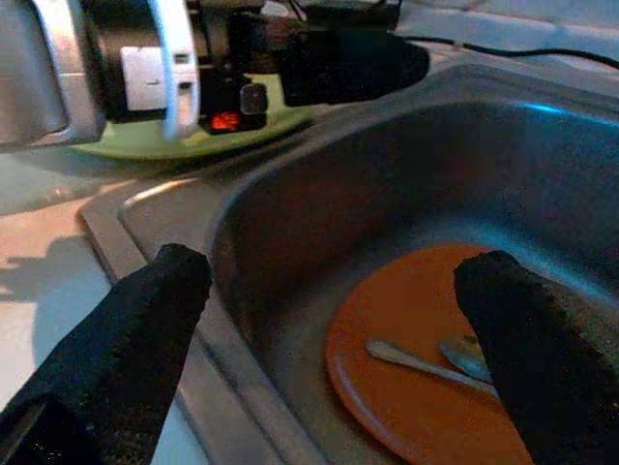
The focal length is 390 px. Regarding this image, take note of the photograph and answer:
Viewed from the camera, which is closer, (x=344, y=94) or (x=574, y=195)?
(x=344, y=94)

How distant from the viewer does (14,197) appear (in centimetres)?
26.6

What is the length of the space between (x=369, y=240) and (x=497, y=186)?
0.139 metres

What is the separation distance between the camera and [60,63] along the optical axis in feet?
0.432

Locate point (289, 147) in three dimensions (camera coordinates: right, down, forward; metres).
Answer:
(-0.013, -0.060, 0.296)

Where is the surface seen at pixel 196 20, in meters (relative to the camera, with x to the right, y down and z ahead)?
(-0.044, -0.082, 0.152)

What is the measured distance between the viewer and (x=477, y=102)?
352mm

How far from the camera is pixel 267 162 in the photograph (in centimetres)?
28.1

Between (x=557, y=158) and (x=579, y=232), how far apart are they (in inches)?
2.90

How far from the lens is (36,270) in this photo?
21.0 cm

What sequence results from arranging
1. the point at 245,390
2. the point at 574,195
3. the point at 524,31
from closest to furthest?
the point at 245,390 → the point at 574,195 → the point at 524,31

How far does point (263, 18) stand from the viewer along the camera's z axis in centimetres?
16.4

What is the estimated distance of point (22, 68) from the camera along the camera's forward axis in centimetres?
12.7

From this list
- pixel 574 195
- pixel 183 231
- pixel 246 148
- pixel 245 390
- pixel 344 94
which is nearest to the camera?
pixel 245 390

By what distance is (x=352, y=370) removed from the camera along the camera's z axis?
12.57 inches

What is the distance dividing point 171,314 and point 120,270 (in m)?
0.142

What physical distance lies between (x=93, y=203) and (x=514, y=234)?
0.382 m

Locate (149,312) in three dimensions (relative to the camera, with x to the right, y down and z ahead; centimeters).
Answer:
(-2.9, 1.6, 7.0)

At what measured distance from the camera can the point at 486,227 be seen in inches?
15.94

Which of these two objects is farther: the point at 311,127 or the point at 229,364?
the point at 311,127

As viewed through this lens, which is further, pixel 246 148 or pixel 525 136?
pixel 525 136

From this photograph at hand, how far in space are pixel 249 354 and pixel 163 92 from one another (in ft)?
0.366
